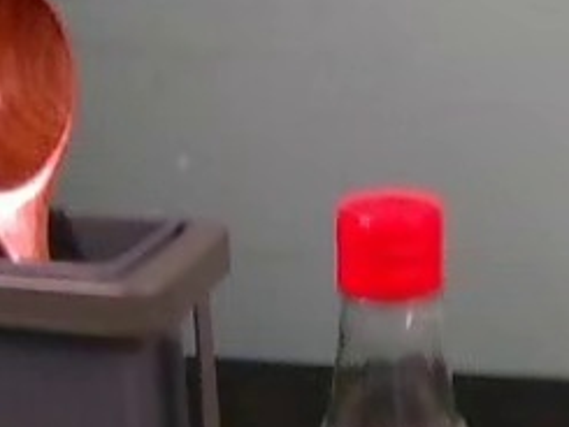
the red cap est. width = 2.7 centimetres.
lens-to-red cap distance = 23.2 centimetres.
